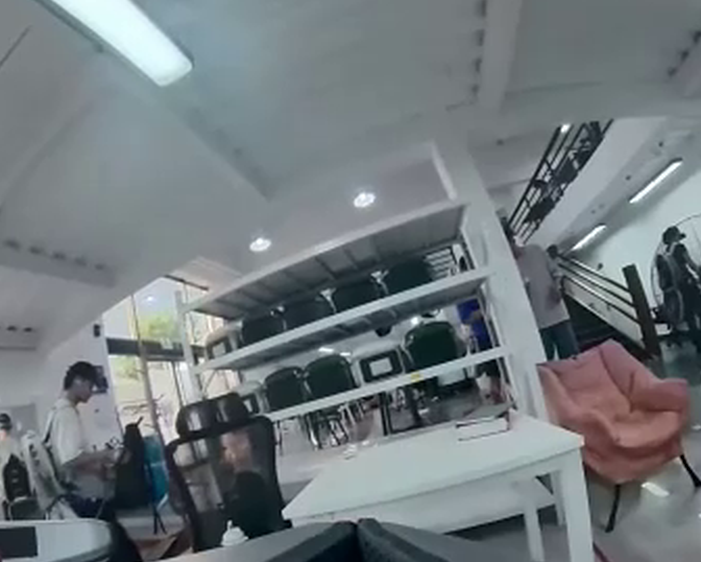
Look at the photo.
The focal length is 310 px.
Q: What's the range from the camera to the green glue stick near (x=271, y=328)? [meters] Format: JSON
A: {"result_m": null}
